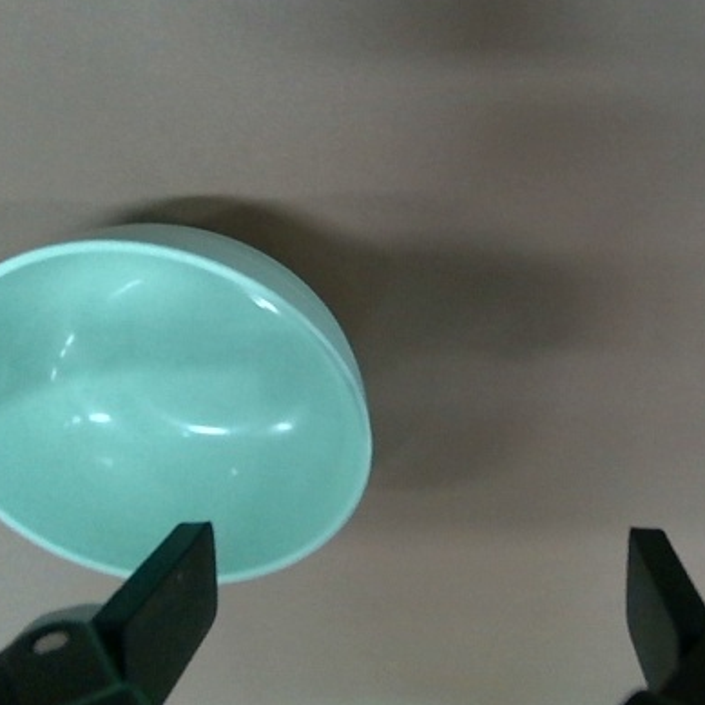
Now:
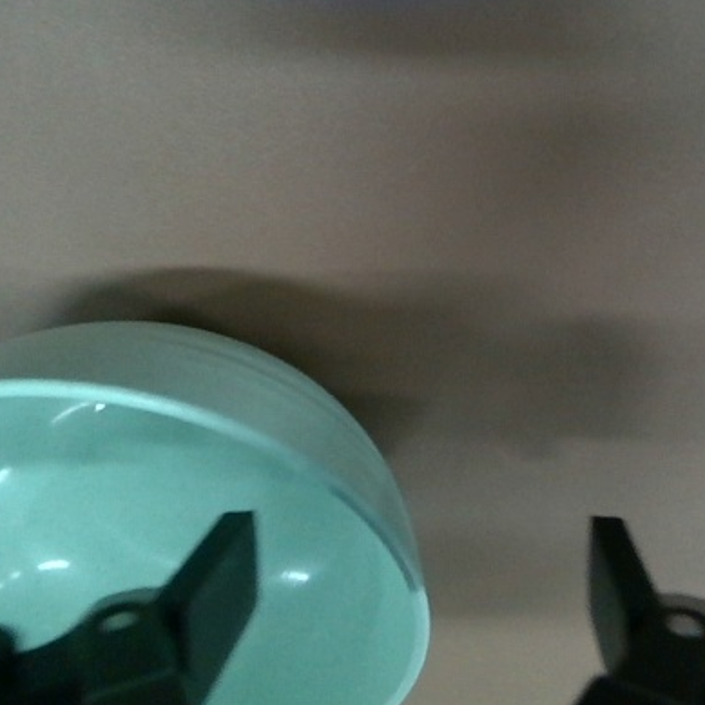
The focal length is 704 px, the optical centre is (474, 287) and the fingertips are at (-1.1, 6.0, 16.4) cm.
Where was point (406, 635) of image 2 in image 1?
[358, 467]
